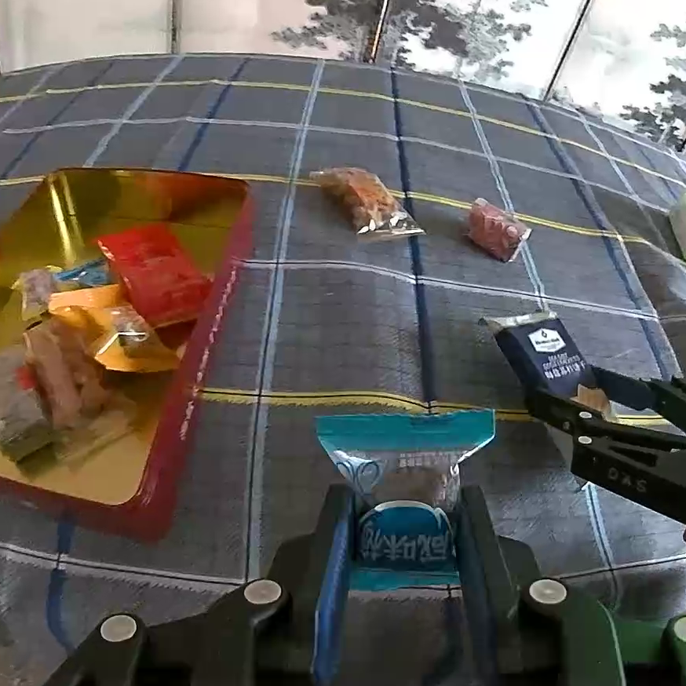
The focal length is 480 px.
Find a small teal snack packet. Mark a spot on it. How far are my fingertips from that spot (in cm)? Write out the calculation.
Where the fingertips would meet: pixel (406, 503), depth ≈ 13.1 cm
Small teal snack packet: pixel (402, 462), depth ≈ 12.5 cm
Ahead = object depth − fingertip depth = 12.5 − 13.1 = -0.6 cm
Right of the fingertips ≈ -0.1 cm
Down from the fingertips ≈ -1.3 cm
Straight-line distance = √(ahead² + right² + down²) = √((-0.6)² + (-0.1)² + (-1.3)²) = 1.4 cm
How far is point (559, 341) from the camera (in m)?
0.307
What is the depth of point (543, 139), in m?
0.575
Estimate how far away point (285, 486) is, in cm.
24.9
